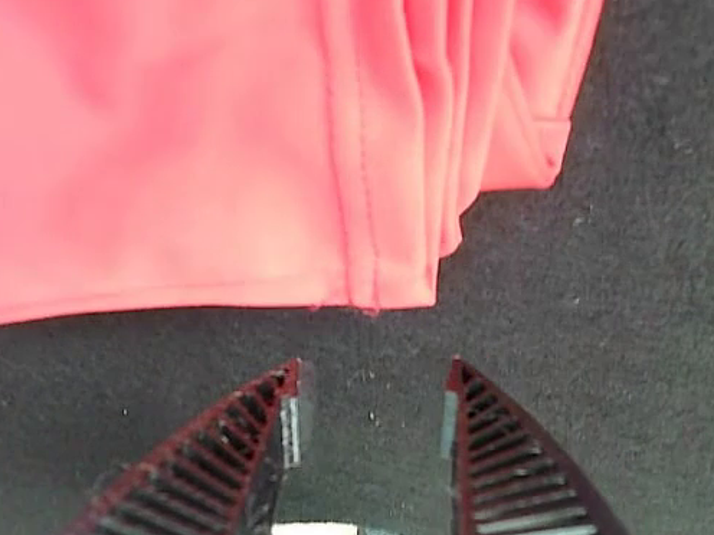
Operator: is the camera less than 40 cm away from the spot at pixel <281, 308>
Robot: Yes.
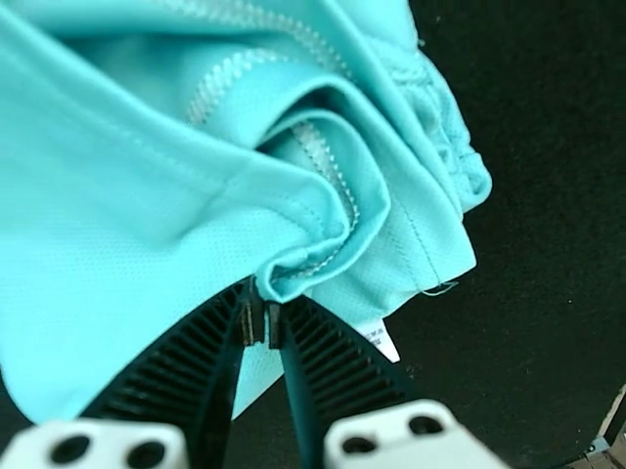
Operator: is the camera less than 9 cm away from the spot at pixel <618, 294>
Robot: No.
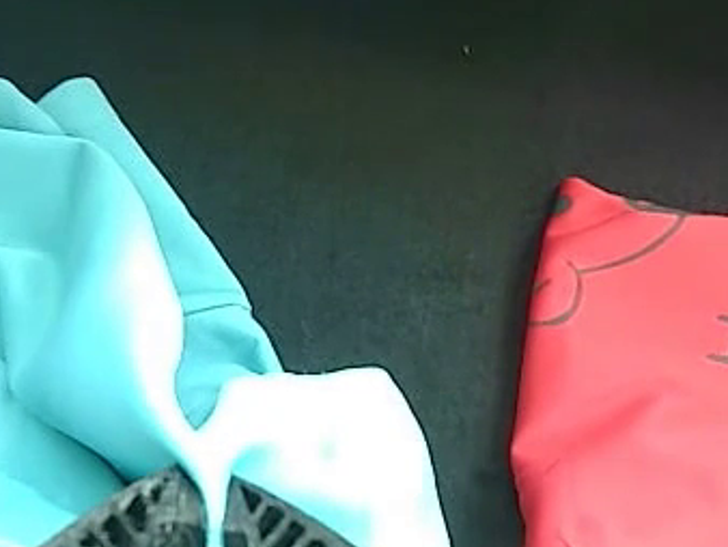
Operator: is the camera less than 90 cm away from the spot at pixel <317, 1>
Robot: Yes.
